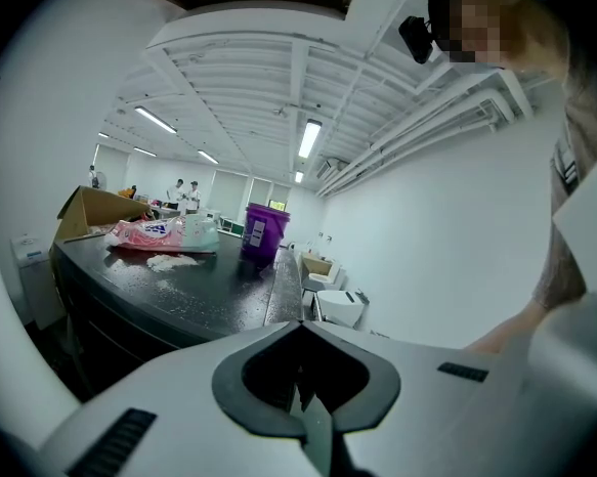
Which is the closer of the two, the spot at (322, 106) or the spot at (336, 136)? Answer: spot at (322, 106)
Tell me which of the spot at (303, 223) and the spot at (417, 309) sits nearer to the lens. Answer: spot at (417, 309)
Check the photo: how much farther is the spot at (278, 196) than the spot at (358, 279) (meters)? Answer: 2.30
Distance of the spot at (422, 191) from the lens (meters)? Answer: 1.44
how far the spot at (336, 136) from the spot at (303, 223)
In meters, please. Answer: 2.67
